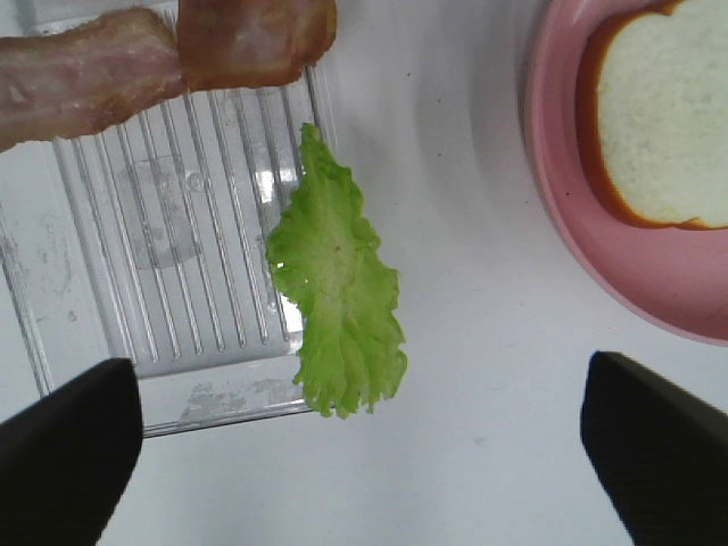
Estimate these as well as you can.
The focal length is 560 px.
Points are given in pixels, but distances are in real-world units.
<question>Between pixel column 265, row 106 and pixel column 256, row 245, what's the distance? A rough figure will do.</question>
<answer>About 7 centimetres, straight-line.</answer>
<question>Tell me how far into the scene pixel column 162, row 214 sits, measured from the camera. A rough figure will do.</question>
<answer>27 centimetres.</answer>
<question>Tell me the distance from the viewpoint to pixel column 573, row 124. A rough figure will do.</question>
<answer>Maybe 25 centimetres.</answer>
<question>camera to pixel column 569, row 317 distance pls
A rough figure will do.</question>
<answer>The depth is 28 centimetres.</answer>
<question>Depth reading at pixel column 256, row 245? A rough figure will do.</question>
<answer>About 27 centimetres.</answer>
